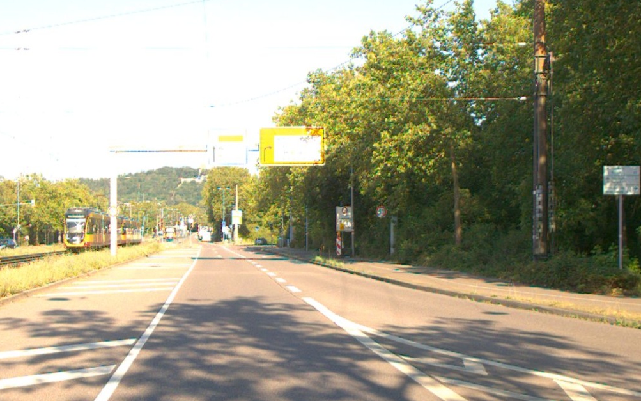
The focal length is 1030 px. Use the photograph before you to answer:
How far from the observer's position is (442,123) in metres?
44.7

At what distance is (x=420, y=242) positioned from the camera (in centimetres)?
5055

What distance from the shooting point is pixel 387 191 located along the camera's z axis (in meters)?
59.0

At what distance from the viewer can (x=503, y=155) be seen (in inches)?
2088

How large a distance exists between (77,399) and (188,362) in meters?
3.12

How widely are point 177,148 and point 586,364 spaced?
151ft

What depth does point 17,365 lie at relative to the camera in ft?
39.1

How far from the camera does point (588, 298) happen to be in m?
24.9

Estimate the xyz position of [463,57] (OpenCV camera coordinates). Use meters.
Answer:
(6.02, -5.73, 44.42)

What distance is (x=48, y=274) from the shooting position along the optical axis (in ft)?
96.7

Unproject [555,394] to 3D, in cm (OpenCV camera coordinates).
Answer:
(238, 189, 1063)

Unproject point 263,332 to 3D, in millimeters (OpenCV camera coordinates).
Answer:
(-918, 2038, 16648)

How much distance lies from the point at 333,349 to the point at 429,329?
3880 mm

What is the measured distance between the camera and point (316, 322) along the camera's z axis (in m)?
18.7

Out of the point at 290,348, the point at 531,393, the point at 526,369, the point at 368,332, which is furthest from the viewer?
the point at 368,332

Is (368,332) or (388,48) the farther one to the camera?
(388,48)

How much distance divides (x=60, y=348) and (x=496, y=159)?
41605 mm

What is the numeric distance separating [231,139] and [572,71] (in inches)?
830

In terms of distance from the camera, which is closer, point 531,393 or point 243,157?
point 531,393

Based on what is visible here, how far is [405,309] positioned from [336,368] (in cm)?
1046

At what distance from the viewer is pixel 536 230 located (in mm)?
34662

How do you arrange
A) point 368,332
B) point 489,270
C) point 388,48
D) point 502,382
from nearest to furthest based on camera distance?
point 502,382
point 368,332
point 489,270
point 388,48

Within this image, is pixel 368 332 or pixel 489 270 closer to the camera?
pixel 368 332
